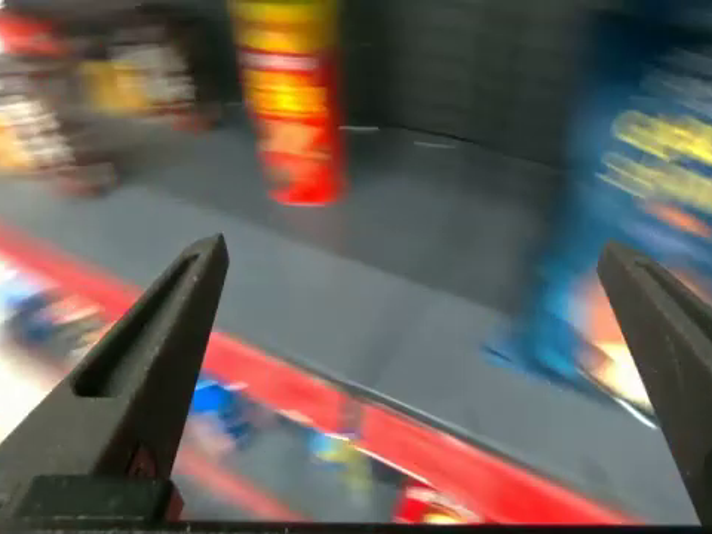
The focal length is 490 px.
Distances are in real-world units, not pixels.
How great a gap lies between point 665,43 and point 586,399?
0.24 metres

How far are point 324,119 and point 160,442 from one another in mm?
436

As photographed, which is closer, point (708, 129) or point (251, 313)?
point (708, 129)

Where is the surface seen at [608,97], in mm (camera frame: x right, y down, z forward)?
(157, -106, 293)

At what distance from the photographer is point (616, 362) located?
0.31 m

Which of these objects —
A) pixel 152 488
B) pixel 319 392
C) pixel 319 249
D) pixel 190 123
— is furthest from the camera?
pixel 190 123

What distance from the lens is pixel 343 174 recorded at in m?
0.57

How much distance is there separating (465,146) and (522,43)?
12.0 cm

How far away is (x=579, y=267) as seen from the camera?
305 millimetres

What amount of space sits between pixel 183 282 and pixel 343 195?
0.45m

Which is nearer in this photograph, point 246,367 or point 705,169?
point 705,169

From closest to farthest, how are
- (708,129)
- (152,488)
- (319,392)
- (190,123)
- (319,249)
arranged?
(152,488)
(708,129)
(319,392)
(319,249)
(190,123)

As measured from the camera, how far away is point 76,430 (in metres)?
0.07

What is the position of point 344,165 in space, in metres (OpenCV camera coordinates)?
(-0.012, -0.121, 0.582)

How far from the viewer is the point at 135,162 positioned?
0.62 meters

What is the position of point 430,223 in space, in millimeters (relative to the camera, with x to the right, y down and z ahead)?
(78, -45, 501)

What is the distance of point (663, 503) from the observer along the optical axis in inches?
11.53

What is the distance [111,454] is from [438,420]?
0.30 m

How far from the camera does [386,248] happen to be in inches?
18.80

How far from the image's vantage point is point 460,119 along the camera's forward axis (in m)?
0.49

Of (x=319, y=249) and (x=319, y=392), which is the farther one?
(x=319, y=249)

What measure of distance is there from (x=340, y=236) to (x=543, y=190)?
0.711 ft

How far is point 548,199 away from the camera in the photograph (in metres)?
0.50
